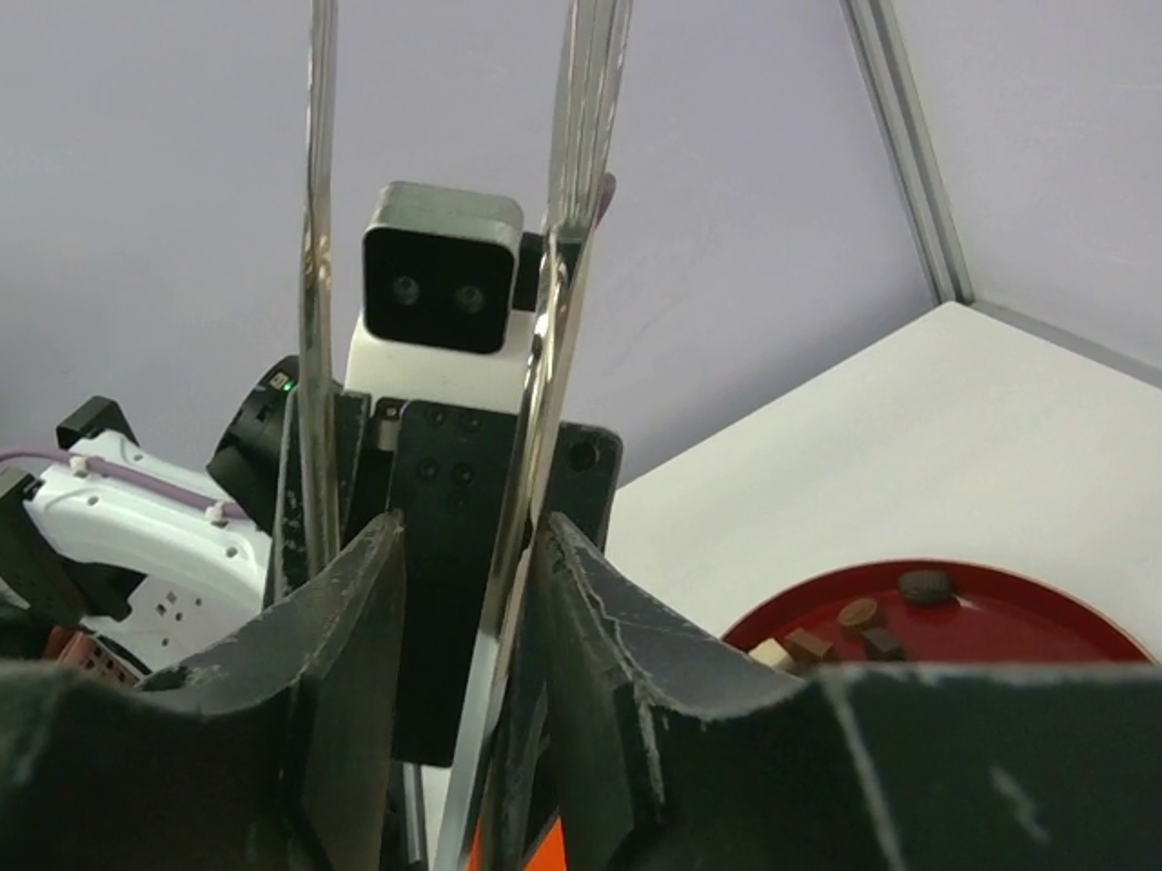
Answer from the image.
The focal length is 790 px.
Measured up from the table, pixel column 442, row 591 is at 39.6 cm.
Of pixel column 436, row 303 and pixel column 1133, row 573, pixel column 436, row 303 is higher.
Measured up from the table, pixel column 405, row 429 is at 43.3 cm.
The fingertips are 43.9 cm off the table.
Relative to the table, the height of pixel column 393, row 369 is 44.2 cm.
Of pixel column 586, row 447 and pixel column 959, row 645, pixel column 586, row 447 is higher.
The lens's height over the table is 51.6 cm.
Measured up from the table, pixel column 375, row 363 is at 44.6 cm.
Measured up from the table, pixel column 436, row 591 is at 39.7 cm.
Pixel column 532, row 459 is 41.4 cm above the table.
